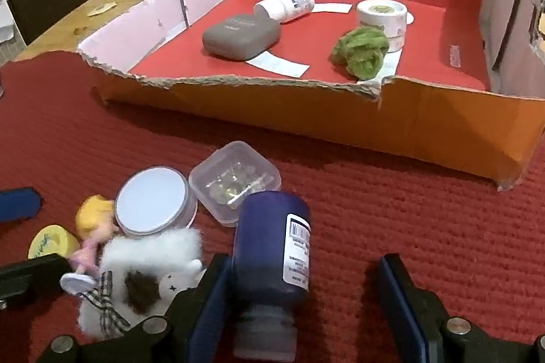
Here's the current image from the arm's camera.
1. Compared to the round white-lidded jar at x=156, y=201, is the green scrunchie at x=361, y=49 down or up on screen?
Up.
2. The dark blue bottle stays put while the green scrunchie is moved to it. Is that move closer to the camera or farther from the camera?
Closer.
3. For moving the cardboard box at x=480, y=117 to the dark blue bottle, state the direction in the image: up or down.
Down.
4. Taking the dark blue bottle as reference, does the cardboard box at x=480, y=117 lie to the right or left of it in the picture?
Right.
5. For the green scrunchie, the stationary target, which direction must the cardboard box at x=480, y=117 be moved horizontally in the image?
Left.
